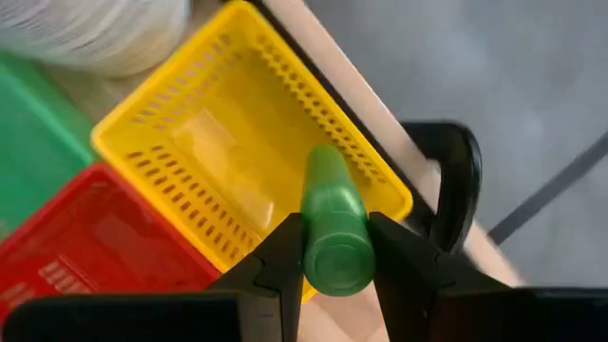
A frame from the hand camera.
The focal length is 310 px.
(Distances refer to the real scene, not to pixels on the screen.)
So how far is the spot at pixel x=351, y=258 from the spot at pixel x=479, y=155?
about 14.8 cm
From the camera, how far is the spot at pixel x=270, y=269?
about 6.6 cm
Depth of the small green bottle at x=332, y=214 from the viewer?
about 9.6 cm
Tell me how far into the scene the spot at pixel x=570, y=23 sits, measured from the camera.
about 111.9 cm
